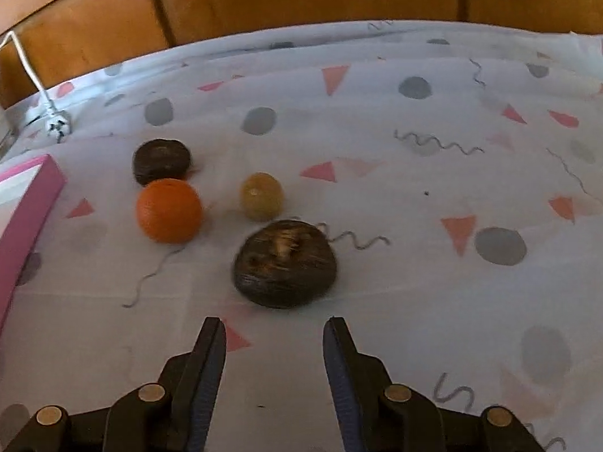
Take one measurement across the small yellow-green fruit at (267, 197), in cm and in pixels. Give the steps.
True size ≈ 2.5 cm
Opposite edges: (239, 197), (284, 197)
Apparent size = 284 - 239 = 45 px
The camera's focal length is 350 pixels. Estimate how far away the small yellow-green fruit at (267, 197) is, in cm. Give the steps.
Distance from the camera = focal length * true size / apparent size = 350 * 2.5 / 45 = 19.4 cm
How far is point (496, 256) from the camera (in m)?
0.155
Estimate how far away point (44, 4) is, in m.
0.334
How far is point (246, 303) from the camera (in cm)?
16.6
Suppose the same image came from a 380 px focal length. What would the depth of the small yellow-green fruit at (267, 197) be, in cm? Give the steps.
Distance from the camera = focal length * true size / apparent size = 380 * 2.5 / 45 = 21.1 cm
